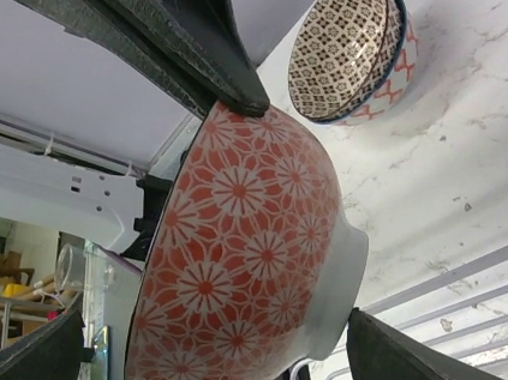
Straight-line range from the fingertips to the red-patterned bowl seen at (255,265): 3.7 cm.
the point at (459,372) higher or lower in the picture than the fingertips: Lower.
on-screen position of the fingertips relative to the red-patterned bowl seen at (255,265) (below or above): Below.
